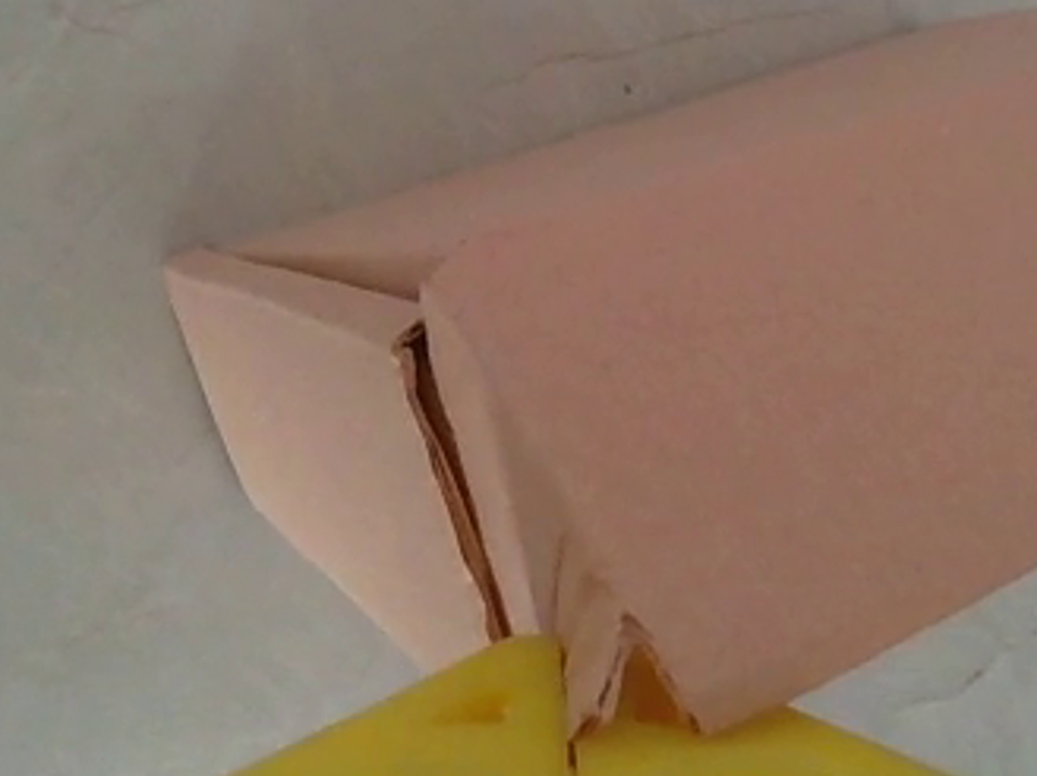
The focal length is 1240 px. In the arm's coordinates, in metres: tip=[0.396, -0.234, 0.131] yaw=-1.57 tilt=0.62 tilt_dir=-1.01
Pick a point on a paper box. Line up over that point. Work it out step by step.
Paper box: pixel (717, 389)
Where the gripper would land: (376, 552)
Gap right in the image ≈ 0.009 m
Gap up in the image ≈ 0.025 m
Image right, in the arm's axes = (cos(yaw), sin(yaw)) = (cos(-1.57), sin(-1.57)) = (0.001, -1.000)
Image up, in the arm's axes = (-sin(yaw), cos(yaw)) = (1.000, 0.001)
Move = gap right · image right + gap up · image up = 0.009 · (0.001, -1.000) + 0.025 · (1.000, 0.001) = (0.025, -0.009) m
New position = tip + move = (0.396, -0.234) + (0.025, -0.009) = (0.421, -0.243) m
Distance to move = √(0.025² + (-0.009)²) = 0.027 m
Lined up before moving (within 0.02 m)? 0.027 ≥ 0.02, so no
